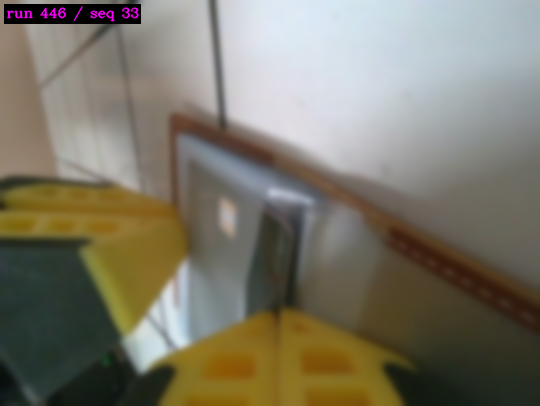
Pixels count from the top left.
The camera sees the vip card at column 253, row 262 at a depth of 10.0 cm.
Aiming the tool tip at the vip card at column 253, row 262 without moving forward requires 0.7 cm left and 1.3 cm up.
